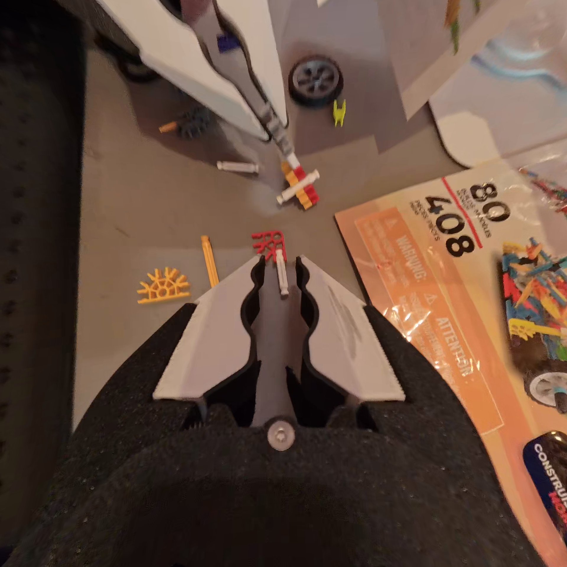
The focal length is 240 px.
[request] Can you tell me whether the point at <242, 97> or the point at <499, 289> is closer to the camera?
[reply] The point at <242, 97>.
[request] distance from camera to the point at <146, 14>?
[reply] About 9.9 cm.
[request] Work out how far the point at <419, 320> is from the camera's viewpoint.
[reply] About 15.0 cm.
[request] Depth estimate for the point at <288, 299>, please.
[reply] About 17.3 cm.
